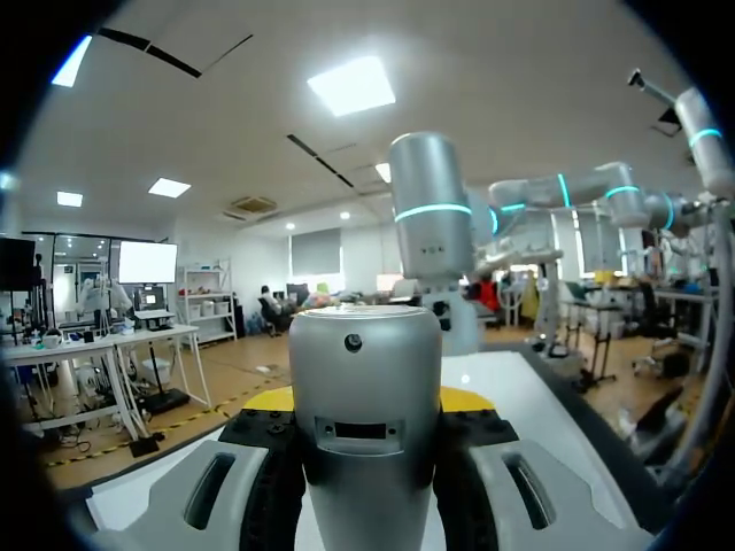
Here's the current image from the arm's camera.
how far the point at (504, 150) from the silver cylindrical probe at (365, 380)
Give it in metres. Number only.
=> 3.48
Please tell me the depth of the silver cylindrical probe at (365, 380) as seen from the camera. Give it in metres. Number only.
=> 0.06
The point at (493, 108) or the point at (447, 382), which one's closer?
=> point at (447, 382)
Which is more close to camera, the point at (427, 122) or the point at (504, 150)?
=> point at (427, 122)
